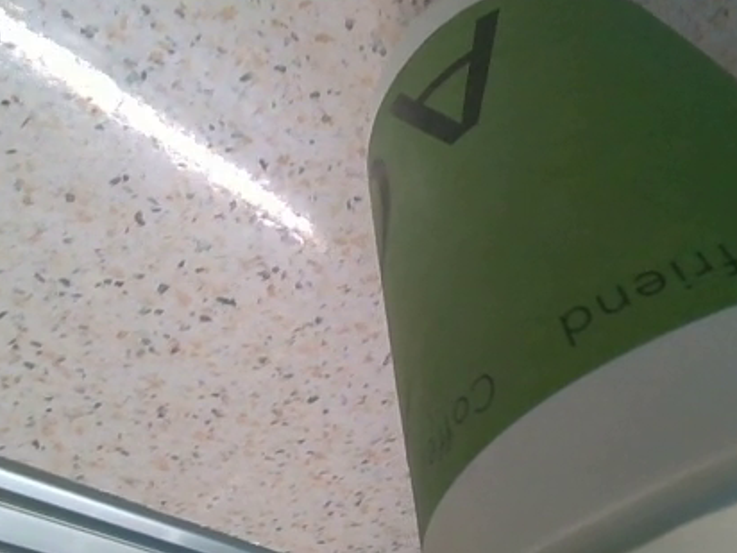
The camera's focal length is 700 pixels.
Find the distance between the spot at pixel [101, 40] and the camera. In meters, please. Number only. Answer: 0.163
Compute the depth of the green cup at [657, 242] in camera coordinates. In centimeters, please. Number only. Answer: 6.8
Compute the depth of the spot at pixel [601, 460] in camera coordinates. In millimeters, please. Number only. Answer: 57
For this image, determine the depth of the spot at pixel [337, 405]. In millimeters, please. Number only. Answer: 237
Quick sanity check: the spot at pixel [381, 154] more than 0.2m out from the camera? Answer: no
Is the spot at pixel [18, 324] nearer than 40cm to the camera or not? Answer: yes
